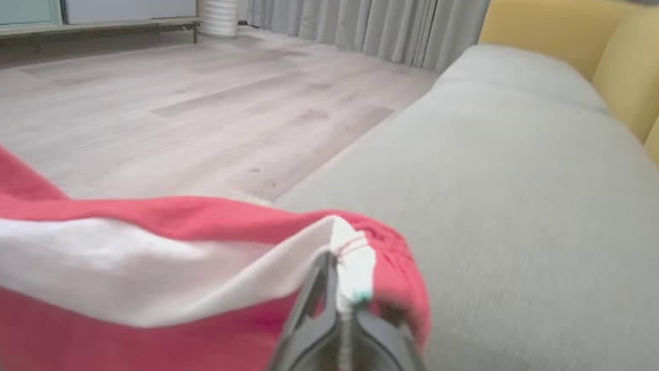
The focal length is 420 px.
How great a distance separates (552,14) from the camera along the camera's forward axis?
7.395 ft

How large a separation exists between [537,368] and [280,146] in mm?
1299

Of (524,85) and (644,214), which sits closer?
(644,214)

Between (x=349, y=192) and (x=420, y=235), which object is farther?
(x=349, y=192)

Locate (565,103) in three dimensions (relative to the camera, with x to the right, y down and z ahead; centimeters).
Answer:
(64.0, -22.1, 115.0)

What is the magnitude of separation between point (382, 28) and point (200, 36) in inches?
54.58

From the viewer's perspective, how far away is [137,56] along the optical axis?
2.39m

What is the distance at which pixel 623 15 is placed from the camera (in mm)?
2081

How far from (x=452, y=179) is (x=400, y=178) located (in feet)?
0.23

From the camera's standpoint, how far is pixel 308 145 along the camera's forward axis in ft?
5.18

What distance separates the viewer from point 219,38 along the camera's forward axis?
3.23m

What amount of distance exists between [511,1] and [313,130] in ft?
4.76

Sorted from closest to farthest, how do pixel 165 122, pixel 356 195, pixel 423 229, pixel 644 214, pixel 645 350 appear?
1. pixel 645 350
2. pixel 423 229
3. pixel 356 195
4. pixel 644 214
5. pixel 165 122

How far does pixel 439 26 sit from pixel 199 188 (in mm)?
2718

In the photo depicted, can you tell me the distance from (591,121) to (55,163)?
1.40 m

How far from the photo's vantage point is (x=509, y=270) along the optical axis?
0.39 m

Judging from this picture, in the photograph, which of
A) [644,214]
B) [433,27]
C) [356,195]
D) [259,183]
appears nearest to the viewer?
[356,195]

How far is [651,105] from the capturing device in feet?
3.88

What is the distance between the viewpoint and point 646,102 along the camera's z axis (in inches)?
47.30

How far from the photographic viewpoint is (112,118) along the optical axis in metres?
1.54

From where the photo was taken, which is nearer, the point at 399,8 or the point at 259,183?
the point at 259,183

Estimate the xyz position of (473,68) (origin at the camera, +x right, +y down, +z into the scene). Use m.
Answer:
(0.514, -0.413, 1.539)

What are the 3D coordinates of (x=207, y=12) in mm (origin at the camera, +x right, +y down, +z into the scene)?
(-840, -1183, 3065)
